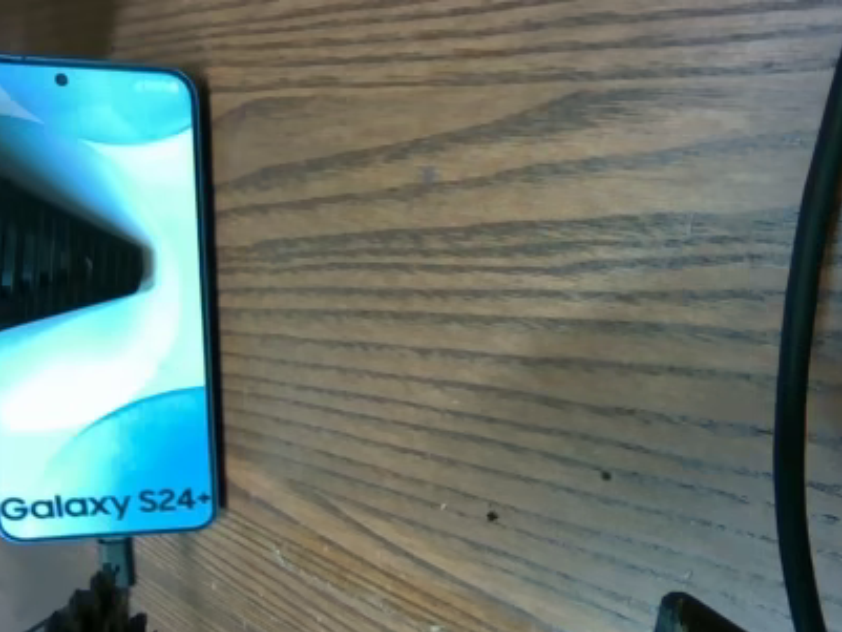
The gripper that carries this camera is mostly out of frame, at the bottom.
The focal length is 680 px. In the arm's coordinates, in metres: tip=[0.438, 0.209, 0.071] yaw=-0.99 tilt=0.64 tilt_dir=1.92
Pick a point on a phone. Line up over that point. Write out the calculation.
Phone: at (89, 378)
Going straight down, the gripper lands at: (607, 449)
Error right in the picture ≈ -0.161 m
Error up in the picture ≈ -0.005 m (measured parallel to the ground, though from here the point appears above the landing spot)
Picture right, in the arm's axes = (cos(yaw), sin(yaw)) = (cos(-0.99), sin(-0.99)) = (0.549, -0.836)
Picture up, in the arm's axes = (-sin(yaw), cos(yaw)) = (0.836, 0.549)
Move = error right × picture right + error up × picture up = -0.161 × (0.549, -0.836) + (-0.005) × (0.836, 0.549) = (-0.093, 0.132) m
New position = tip + move = (0.438, 0.209) + (-0.093, 0.132) = (0.345, 0.341) m
Distance to move = √((-0.093)² + 0.132²) = 0.161 m
Lined up to begin with (within 0.02 m)? 0.161 ≥ 0.02, so no
